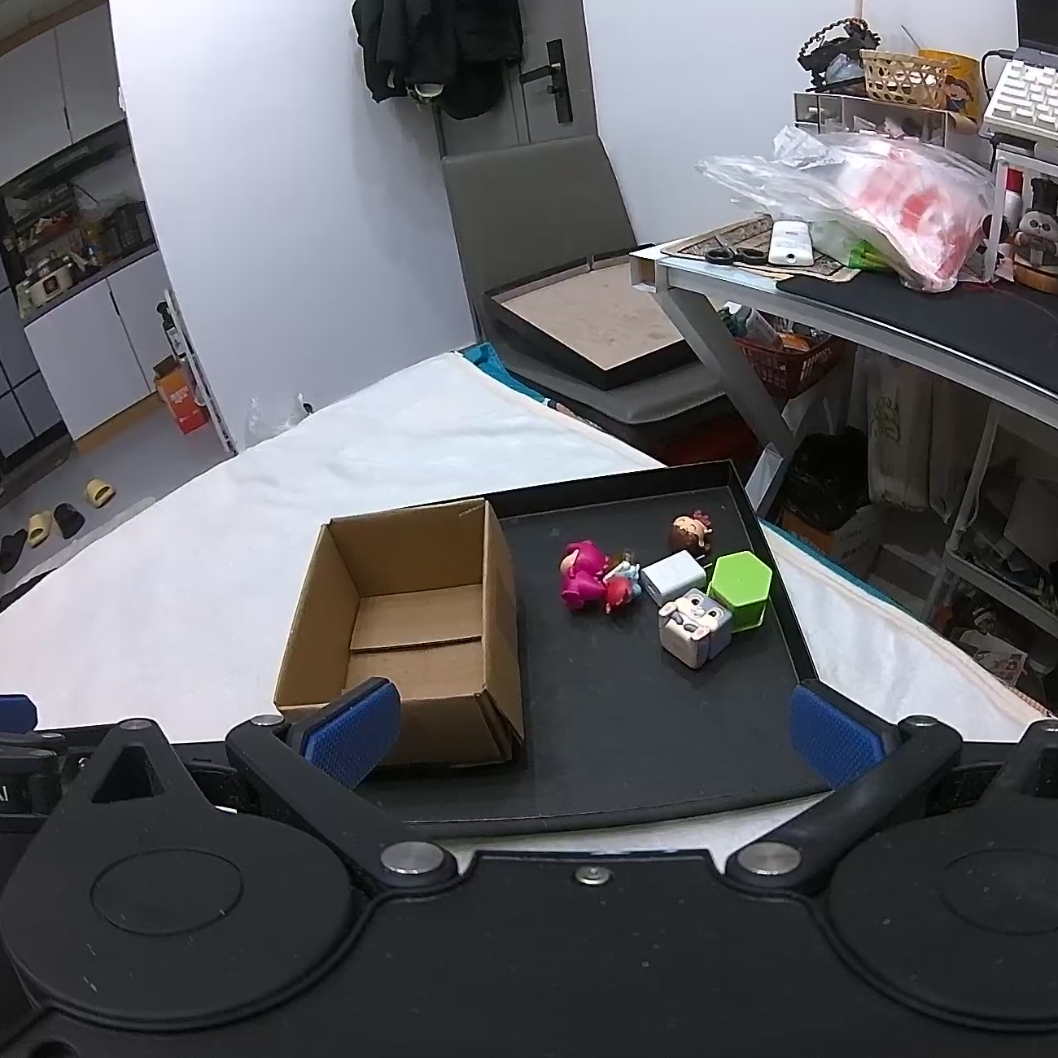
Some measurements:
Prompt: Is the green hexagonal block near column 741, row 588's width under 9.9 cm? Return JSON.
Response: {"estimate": true}

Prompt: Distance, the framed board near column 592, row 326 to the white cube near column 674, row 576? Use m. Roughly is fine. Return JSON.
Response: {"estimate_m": 0.63}

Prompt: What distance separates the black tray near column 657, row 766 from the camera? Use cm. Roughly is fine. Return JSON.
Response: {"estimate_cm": 43}

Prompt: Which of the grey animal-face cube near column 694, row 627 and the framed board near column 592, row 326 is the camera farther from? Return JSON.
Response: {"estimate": "framed board"}

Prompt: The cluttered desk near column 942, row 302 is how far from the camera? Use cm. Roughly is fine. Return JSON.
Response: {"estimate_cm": 46}

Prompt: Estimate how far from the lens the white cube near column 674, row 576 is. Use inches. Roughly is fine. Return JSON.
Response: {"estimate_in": 21}

